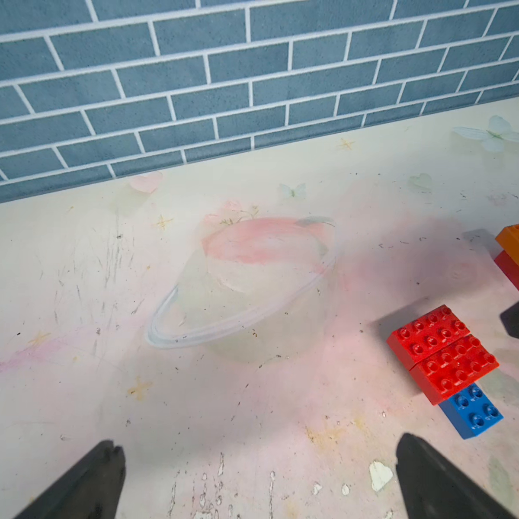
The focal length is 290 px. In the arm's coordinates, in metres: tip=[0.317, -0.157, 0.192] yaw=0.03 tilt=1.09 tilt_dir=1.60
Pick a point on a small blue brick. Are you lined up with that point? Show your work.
Small blue brick: pixel (472, 413)
Going straight down, the gripper lands at: (261, 478)
Gap right in the picture ~ 0.172 m
Gap up in the picture ~ 0.038 m
Picture right, in the arm's axes = (cos(yaw), sin(yaw)) = (cos(0.03), sin(0.03)) = (1.000, 0.030)
Picture up, in the arm's axes = (-sin(yaw), cos(yaw)) = (-0.030, 1.000)
Move = gap right * picture right + gap up * picture up = 0.172 * (1.000, 0.030) + 0.038 * (-0.030, 1.000) = (0.171, 0.043) m
Target = tip + move = (0.317, -0.157) + (0.171, 0.043) = (0.488, -0.114) m
Distance to move = sqrt(0.171**2 + 0.043**2) = 0.176 m
Lined up (within 0.02 m)? 0.176 >= 0.02, so no
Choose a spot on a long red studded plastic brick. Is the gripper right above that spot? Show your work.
Long red studded plastic brick: pixel (437, 328)
Going straight down, the gripper lands at: (261, 478)
Gap right in the picture ~ 0.162 m
Gap up in the picture ~ 0.104 m
Picture right, in the arm's axes = (cos(yaw), sin(yaw)) = (cos(0.03), sin(0.03)) = (1.000, 0.030)
Picture up, in the arm's axes = (-sin(yaw), cos(yaw)) = (-0.030, 1.000)
Move = gap right * picture right + gap up * picture up = 0.162 * (1.000, 0.030) + 0.104 * (-0.030, 1.000) = (0.159, 0.109) m
Target = tip + move = (0.317, -0.157) + (0.159, 0.109) = (0.476, -0.048) m
Distance to move = sqrt(0.159**2 + 0.109**2) = 0.193 m
Lined up (within 0.02 m)? 0.193 >= 0.02, so no
